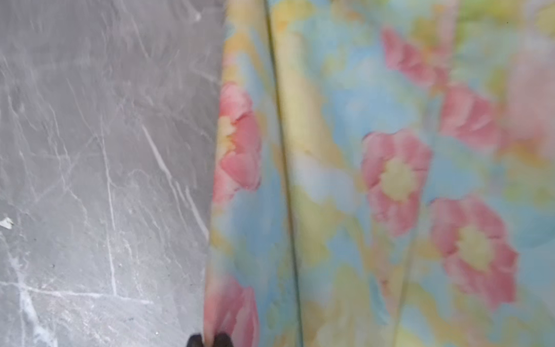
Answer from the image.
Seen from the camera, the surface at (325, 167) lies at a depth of 17.0 cm.
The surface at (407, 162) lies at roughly 18.2 cm from the camera.
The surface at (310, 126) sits 16.9 cm from the camera.
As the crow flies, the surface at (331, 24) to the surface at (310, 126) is 5.0 cm.
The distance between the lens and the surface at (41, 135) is 16.8 cm.
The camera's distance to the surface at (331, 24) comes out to 17.6 cm.
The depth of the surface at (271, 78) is 16.5 cm.
